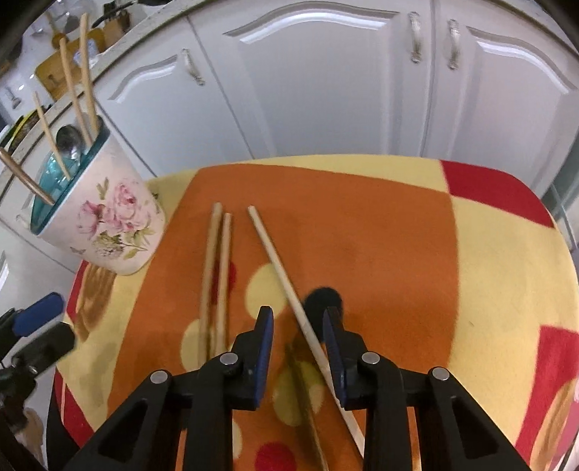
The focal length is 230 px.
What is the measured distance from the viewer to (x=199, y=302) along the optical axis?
6.54 inches

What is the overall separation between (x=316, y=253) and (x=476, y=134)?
1.652 ft

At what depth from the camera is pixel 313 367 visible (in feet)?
0.404

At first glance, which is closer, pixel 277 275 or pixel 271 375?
pixel 271 375

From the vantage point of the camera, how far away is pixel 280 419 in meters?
0.109

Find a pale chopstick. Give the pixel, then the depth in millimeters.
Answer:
(279, 273), 159 millimeters

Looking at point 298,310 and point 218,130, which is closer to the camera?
point 298,310

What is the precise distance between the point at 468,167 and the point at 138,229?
12.57 inches

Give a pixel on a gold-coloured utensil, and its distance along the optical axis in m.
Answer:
(309, 414), 0.107 m

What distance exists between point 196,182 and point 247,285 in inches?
5.81

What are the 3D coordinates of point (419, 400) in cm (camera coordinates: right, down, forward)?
(4.5, 5.6, 5.6)

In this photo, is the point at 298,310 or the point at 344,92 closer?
the point at 298,310

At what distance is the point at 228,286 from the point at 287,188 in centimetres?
9.8

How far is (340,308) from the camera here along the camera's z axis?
139 millimetres

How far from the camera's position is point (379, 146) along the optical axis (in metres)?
0.498

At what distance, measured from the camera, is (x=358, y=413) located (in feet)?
0.332

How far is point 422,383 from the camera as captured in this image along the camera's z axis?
59 mm

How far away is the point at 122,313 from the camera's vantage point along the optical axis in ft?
0.590

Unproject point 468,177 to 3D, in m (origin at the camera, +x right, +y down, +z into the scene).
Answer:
(0.165, -0.058, 0.164)

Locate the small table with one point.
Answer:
(499,251)
